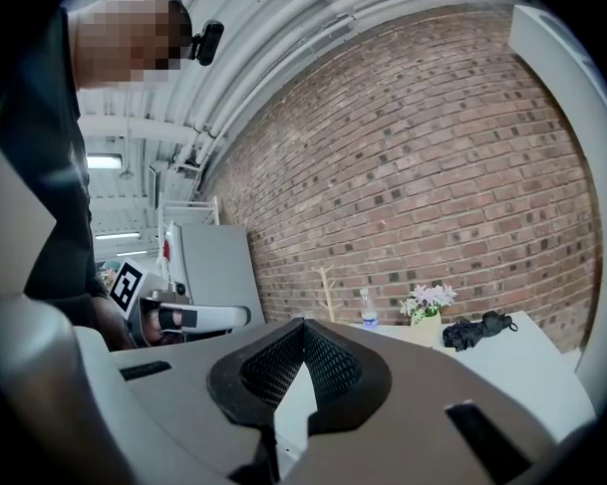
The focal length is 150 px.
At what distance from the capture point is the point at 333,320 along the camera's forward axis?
2.325 ft

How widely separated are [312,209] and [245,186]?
76.4cm

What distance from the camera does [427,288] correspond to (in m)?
0.504

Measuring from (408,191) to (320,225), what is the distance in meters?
0.460

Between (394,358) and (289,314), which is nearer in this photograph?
(394,358)

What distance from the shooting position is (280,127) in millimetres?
951

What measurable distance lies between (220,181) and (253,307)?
4.761ft

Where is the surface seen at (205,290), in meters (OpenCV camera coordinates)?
(-0.619, 0.301, 0.832)

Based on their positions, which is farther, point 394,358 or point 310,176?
point 310,176

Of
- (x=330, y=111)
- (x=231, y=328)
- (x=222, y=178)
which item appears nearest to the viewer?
(x=231, y=328)

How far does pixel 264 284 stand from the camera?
1182 mm

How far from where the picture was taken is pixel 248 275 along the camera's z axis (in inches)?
43.64

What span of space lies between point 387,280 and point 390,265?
7.1 centimetres

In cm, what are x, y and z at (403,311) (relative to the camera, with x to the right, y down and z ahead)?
(39.6, 27.2, 50.1)

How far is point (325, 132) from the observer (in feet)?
2.442

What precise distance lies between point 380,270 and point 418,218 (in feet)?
0.914

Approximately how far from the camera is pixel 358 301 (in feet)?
2.331

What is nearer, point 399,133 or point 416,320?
point 416,320

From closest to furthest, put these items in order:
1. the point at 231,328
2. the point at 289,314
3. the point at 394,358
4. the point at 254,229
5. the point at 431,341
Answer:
the point at 394,358
the point at 231,328
the point at 431,341
the point at 289,314
the point at 254,229

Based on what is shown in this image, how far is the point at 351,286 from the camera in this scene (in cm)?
73.1

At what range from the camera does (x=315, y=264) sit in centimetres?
85.9

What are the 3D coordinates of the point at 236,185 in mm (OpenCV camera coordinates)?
(-651, -556, 1354)

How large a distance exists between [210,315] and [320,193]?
30.51 inches
